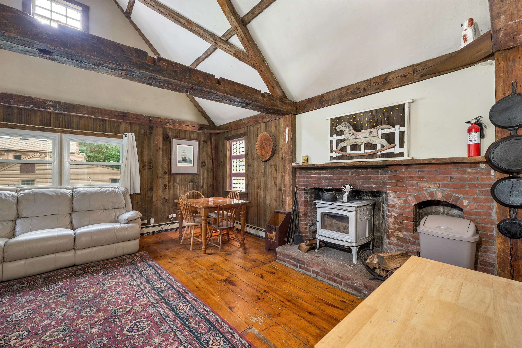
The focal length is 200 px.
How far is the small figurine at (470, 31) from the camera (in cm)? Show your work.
Endpoints: (472, 18), (460, 48)
Physical size ≈ 30.6 cm
Size in pixels = √((472 - 460)² + (48 - 18)²) = 32 px
Depth = focal length · physical size / size in pixels = 200 · 30.6 / 32 = 191.2 cm
